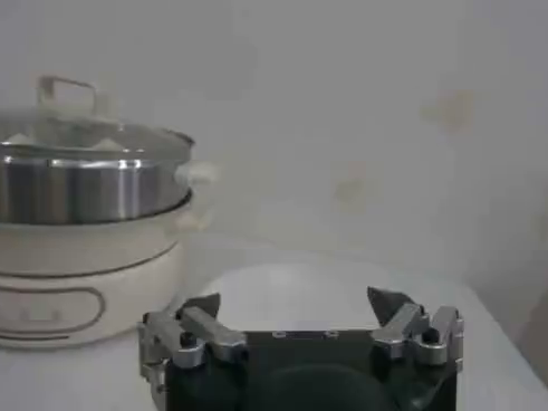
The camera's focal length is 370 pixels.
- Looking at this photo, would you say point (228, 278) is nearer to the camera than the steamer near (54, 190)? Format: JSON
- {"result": false}
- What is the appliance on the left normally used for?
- Cooking or steaming food.
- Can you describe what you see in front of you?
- A cream-coloured electric pot with a metal upper tier and a clear lid stands on the left of a white surface. A round white plate-like object lies just beyond my open gripper. Behind them is a plain pale wall with a few faint yellowish stains.
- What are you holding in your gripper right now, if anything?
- Nothing, the gripper is empty.
